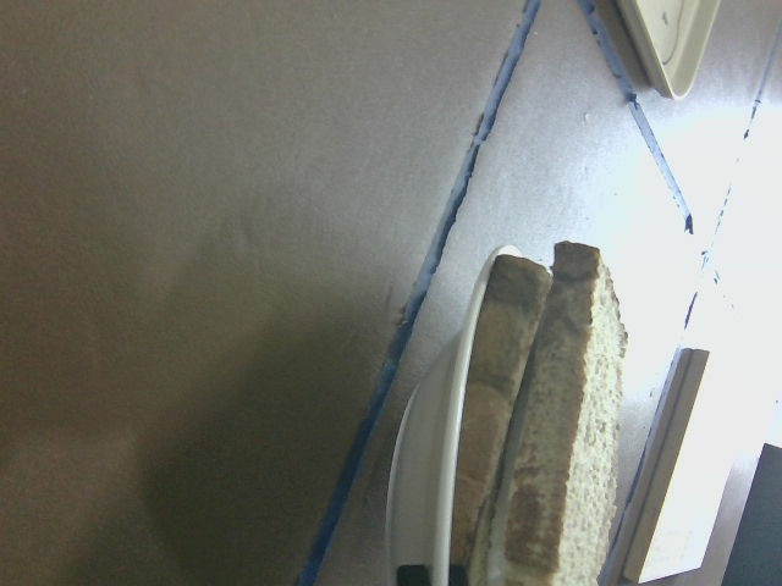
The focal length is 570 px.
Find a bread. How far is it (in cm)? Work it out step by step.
Pixel: (517, 287)
Opposite edges: (454, 562), (523, 259)
Size in pixels = sqrt((523 - 454)^2 + (562 - 259)^2) = 311 px
True size: about 9.1 cm
Depth = focal length * true size / size in pixels = 570 * 9.1 / 311 = 16.7 cm
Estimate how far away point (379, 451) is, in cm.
23.8
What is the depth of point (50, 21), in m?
0.125
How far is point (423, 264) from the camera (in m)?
0.235
